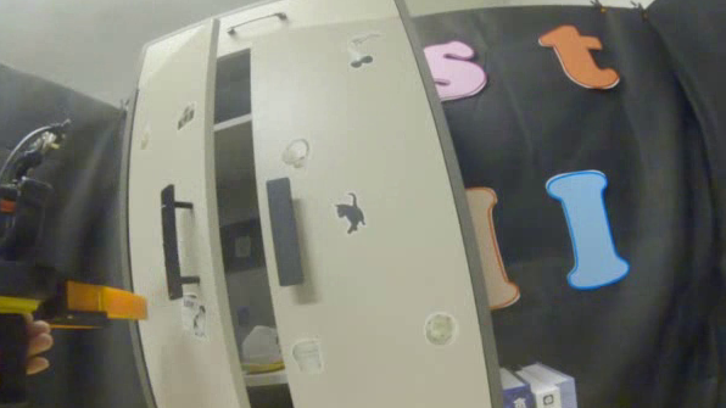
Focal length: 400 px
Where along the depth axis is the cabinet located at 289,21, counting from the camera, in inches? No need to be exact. 26
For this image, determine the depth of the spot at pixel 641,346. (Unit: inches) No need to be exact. 28
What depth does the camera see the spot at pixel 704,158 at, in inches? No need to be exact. 30
